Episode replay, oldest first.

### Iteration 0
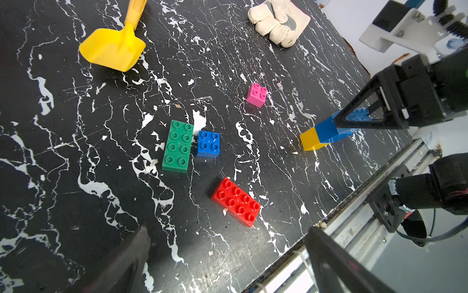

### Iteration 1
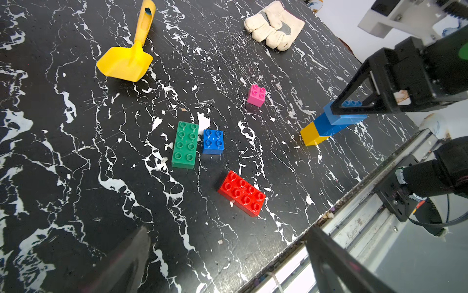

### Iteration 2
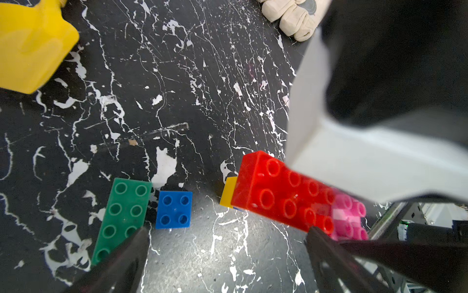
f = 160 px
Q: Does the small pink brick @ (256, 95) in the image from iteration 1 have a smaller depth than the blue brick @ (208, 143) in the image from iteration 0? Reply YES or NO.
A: NO
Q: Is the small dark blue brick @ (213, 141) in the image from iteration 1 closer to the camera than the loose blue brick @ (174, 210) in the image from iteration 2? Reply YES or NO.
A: NO
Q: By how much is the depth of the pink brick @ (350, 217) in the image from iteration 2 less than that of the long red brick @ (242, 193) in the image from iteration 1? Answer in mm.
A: 125 mm
